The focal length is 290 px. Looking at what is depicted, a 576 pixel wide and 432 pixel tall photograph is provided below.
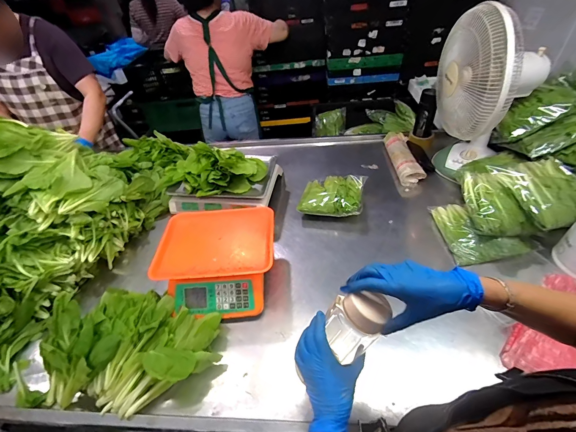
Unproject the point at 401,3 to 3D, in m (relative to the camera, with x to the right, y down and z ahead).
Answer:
(0.521, -0.980, 1.327)

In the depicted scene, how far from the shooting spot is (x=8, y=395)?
64.8cm

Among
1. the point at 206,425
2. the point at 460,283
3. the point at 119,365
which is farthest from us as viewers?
the point at 119,365

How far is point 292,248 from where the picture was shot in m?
0.870

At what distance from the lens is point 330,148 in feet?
4.138

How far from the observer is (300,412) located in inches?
21.69

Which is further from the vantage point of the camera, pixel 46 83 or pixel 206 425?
pixel 46 83

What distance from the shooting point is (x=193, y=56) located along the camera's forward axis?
1470 mm

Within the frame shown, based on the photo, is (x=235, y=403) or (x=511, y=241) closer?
(x=235, y=403)

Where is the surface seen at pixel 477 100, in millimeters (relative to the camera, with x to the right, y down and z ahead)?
(543, -330, 826)

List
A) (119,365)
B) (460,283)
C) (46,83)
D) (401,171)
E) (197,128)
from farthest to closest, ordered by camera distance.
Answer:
(197,128) → (46,83) → (401,171) → (119,365) → (460,283)

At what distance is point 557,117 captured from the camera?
0.844 metres

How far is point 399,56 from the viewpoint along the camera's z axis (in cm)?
147.5

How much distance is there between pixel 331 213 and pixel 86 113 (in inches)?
49.95

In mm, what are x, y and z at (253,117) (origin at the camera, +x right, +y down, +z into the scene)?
(-193, -553, 1613)

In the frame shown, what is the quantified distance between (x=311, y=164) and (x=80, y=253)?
85.2 cm

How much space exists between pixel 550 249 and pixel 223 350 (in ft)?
2.864

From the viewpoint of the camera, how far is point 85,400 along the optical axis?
61.7 cm

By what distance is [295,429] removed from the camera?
0.526 metres

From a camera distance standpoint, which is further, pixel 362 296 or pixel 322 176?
pixel 322 176

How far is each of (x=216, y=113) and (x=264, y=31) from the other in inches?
18.87

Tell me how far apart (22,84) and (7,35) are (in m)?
0.191

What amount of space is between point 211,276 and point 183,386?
9.37 inches
